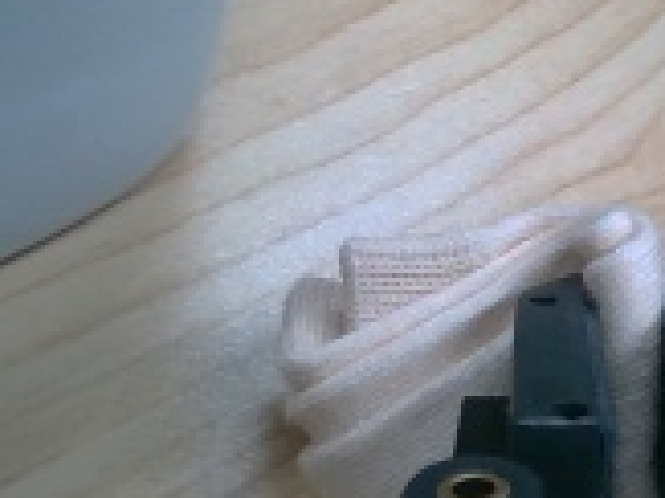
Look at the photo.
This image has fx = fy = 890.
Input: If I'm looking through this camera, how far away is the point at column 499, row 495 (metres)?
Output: Approx. 0.068 metres.
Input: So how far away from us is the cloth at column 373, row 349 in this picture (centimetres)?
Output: Approx. 10.3 centimetres.
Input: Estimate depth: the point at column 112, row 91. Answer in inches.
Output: Approx. 4.4 inches.
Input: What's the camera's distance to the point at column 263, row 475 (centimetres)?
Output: Approx. 11.5 centimetres.
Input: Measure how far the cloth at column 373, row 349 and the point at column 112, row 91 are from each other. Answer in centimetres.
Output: Approx. 4.3 centimetres.
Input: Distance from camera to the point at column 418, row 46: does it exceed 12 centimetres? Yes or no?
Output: Yes.
